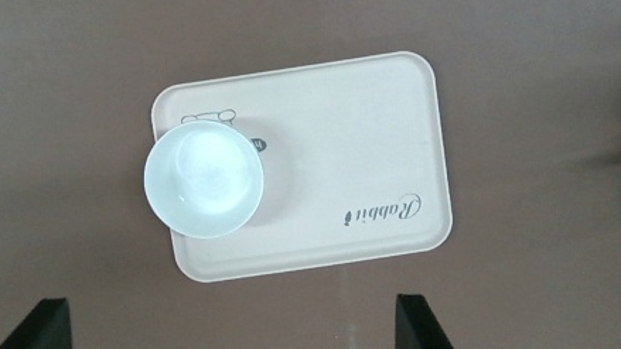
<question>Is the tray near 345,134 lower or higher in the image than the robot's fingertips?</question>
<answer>Higher</answer>
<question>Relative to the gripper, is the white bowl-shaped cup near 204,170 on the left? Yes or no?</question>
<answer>Yes</answer>
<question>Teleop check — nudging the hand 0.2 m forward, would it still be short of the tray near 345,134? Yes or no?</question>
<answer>Yes</answer>
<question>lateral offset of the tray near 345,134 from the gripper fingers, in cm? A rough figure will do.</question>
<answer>Right: 9 cm</answer>
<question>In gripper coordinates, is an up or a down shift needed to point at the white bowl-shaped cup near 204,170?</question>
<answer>Down</answer>
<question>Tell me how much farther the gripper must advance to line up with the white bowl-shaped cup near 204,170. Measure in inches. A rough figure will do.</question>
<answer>~16 in</answer>
